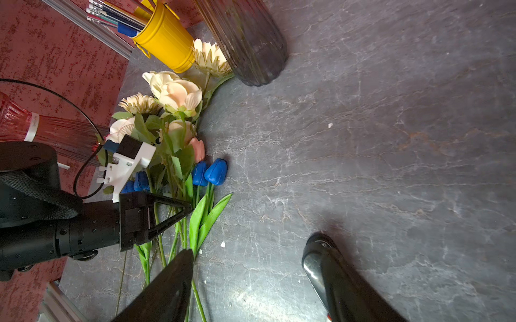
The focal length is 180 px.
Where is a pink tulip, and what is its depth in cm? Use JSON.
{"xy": [197, 144], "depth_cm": 34.5}
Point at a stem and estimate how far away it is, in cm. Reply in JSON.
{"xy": [196, 293], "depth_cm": 29.4}
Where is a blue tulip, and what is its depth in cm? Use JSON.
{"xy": [215, 172], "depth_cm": 30.2}
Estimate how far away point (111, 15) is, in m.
0.343
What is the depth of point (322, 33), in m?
0.302
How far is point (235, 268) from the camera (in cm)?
27.7
